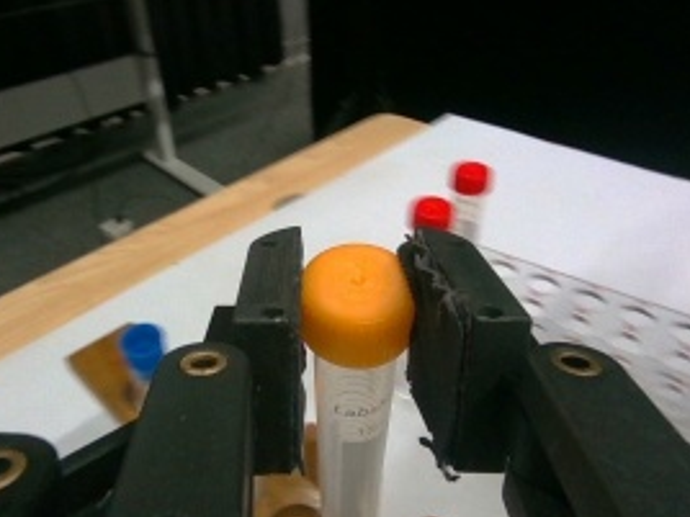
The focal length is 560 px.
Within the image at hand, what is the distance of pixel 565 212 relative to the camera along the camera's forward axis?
1.663 ft

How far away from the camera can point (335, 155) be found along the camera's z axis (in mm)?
647

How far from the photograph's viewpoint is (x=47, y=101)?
5.123 ft

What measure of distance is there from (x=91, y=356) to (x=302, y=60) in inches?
113.14

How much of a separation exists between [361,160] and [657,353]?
412 millimetres

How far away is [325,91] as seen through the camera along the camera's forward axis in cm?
161.7

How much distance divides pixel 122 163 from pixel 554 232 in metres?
1.801

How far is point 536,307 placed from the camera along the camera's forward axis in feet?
0.988

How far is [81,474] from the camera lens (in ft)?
0.197

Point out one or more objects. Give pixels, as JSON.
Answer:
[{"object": "clear tube", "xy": [351, 423]}, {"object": "clear plastic rack", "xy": [632, 335]}]

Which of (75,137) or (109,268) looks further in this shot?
(75,137)

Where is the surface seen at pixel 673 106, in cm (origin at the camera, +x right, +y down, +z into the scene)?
(54.5, -25.4, 96.9)

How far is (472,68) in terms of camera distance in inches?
51.77

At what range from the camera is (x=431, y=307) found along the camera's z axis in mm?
82

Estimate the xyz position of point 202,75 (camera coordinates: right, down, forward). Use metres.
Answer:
(-0.637, -0.812, 2.438)

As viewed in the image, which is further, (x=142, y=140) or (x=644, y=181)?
(x=142, y=140)

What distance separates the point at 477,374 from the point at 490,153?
0.561 m

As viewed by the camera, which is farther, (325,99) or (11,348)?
(325,99)
